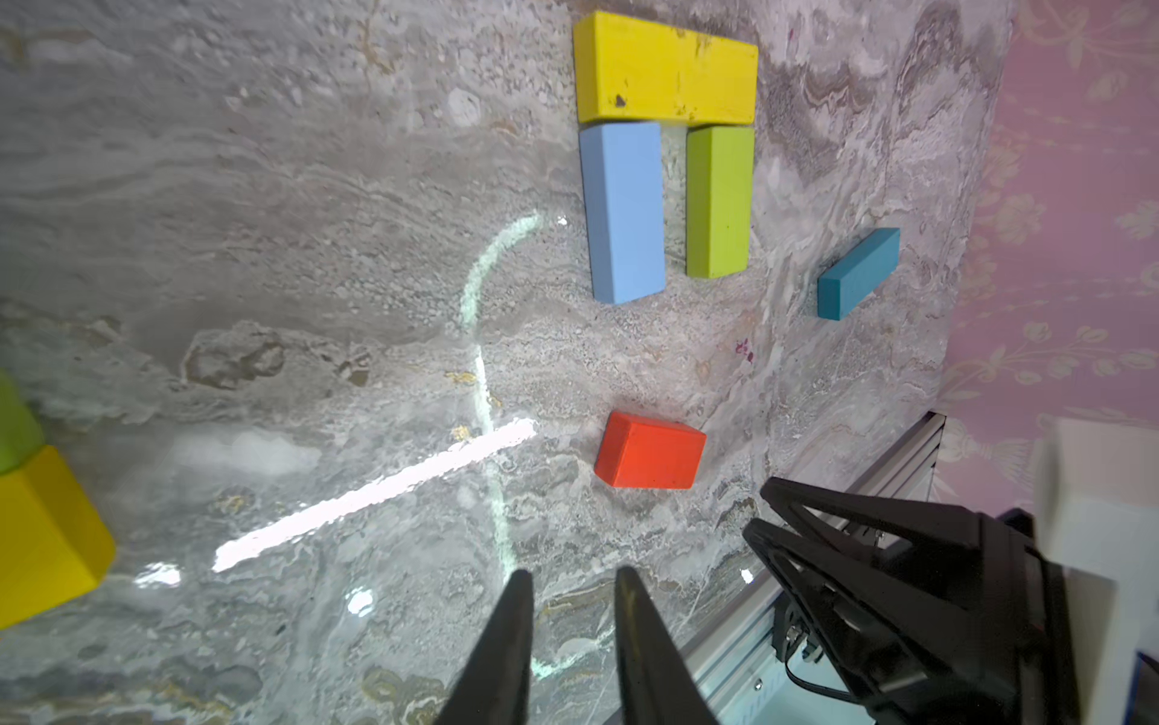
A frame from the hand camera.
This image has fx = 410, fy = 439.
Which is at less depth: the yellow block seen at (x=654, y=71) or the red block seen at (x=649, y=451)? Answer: It's the yellow block.
